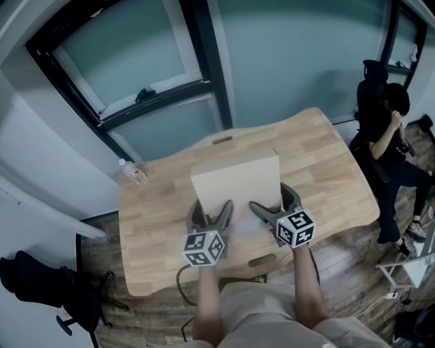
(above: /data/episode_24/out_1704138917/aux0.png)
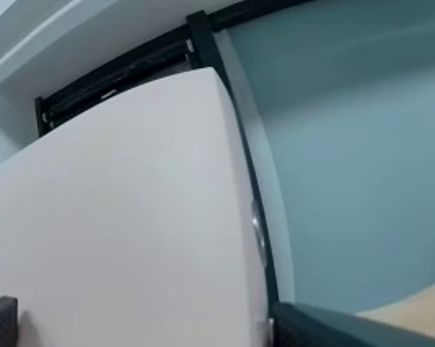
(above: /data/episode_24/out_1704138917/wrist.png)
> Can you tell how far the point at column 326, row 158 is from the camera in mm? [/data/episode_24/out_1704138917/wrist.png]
925 mm.
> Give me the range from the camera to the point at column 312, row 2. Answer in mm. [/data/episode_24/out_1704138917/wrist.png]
949 mm.
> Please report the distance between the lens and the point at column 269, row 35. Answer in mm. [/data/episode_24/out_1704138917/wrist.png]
977 mm.
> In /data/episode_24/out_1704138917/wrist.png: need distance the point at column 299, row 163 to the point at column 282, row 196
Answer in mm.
134 mm.
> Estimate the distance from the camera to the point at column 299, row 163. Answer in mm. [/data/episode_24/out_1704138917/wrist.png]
943 mm.
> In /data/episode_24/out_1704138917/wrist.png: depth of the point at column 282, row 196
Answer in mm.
948 mm.
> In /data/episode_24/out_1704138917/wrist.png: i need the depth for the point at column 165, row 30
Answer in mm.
964 mm.
